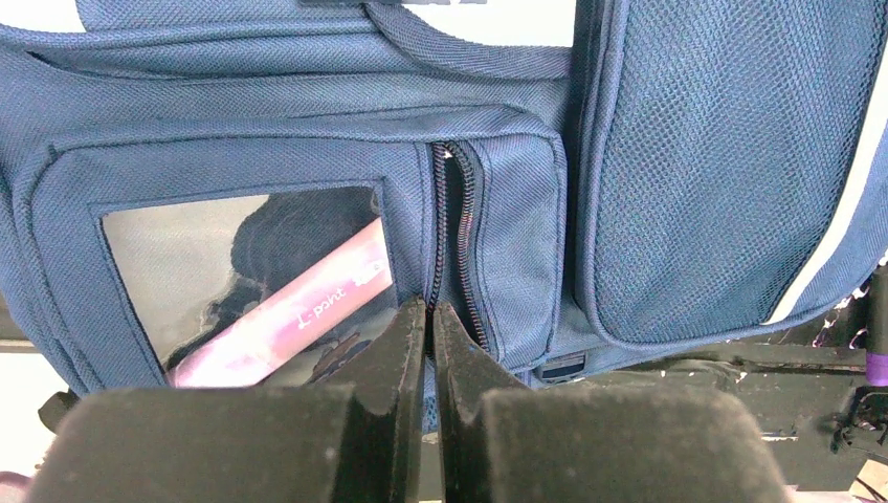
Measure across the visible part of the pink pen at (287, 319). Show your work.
Actual span ≈ 2.2 cm
Edge pixels: (271, 296), (307, 346)
Span in the image = √((307 - 271)² + (346 - 296)²) = 62 px
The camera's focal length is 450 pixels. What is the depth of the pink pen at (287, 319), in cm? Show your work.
Distance = focal length × actual span / span in the image = 450 × 2.2 / 62 = 16.0 cm
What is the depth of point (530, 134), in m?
0.158
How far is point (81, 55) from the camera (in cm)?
12.9
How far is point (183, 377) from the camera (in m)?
0.163
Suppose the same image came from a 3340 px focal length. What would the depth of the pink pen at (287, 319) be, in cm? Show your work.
Distance = focal length × actual span / span in the image = 3340 × 2.2 / 62 = 118.5 cm
